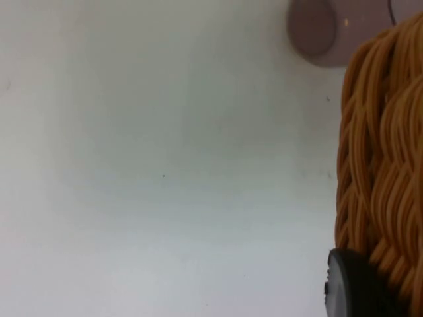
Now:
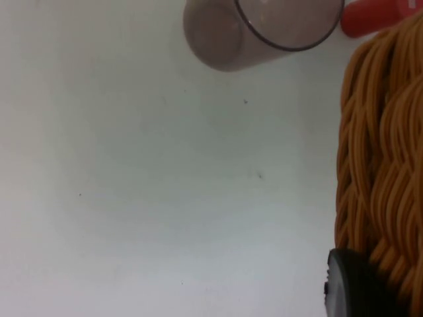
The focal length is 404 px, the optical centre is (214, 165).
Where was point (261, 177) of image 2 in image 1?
[330, 182]
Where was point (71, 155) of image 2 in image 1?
[161, 140]
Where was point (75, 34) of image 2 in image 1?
[181, 15]
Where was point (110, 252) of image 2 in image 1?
[184, 242]
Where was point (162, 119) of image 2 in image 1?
[249, 113]
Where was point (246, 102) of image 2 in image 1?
[327, 105]
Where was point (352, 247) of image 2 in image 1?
on the gripper
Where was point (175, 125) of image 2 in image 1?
[260, 121]
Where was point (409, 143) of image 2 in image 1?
on the gripper
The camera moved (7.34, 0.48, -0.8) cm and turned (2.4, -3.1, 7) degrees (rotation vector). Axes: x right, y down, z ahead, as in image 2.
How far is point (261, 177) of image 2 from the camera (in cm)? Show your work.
Same point in image 1: (330, 182)
Lens distortion: small
Corrected for the turn = (330, 182) rotated by (-2.4, 3.1, -7) degrees = (357, 183)
Parallax in x = 357 − 261 = 96 px
Pixels from centre = 357 − 214 = 143 px
Depth = (focal length × move right − pixels from centre × move ahead) / parallax = (404 × 7.34 − 143 × (-0.8)) / 96 = (2965.36 − (-114.4)) / 96 = 3079.76 / 96 = 32.1 cm
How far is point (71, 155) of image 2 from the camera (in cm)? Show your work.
Same point in image 1: (161, 140)
Lens distortion: small
Corrected for the turn = (161, 140) rotated by (-2.4, 3.1, -7) degrees = (182, 162)
Parallax in x = 182 − 71 = 111 px
Pixels from centre = 182 − 214 = -32 px
Depth = (focal length × move right − pixels from centre × move ahead) / parallax = (404 × 7.34 − (-32) × (-0.8)) / 111 = (2965.36 − 25.6) / 111 = 2939.76 / 111 = 26.5 cm
